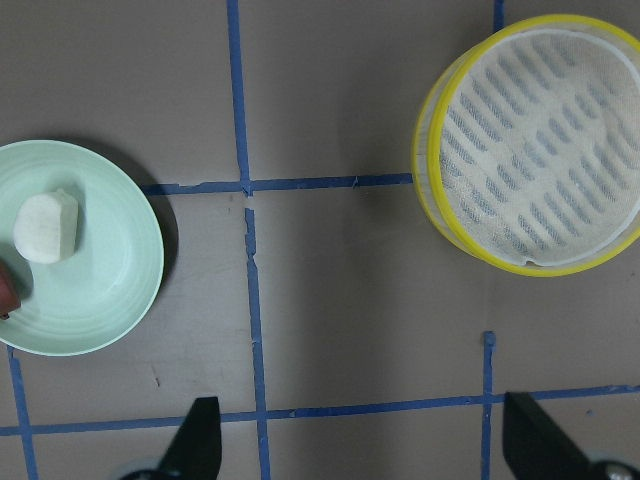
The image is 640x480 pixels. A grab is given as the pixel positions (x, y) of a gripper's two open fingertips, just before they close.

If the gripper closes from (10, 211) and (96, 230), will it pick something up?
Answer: Yes

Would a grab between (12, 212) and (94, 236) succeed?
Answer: Yes

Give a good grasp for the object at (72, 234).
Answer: [[44, 266], [58, 181]]

